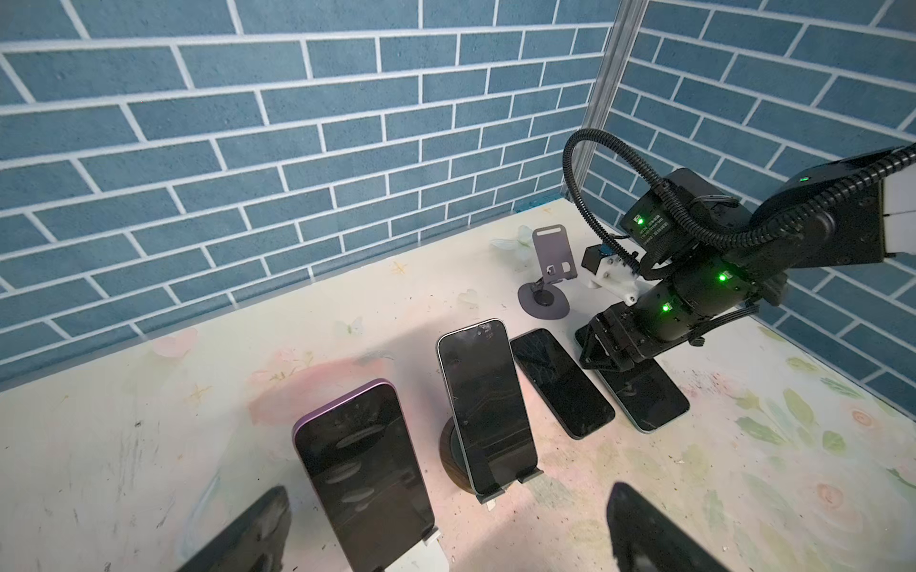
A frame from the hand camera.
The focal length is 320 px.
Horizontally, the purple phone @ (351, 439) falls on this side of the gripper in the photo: left
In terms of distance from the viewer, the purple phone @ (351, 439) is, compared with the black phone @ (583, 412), closer.
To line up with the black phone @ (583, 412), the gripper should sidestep right.
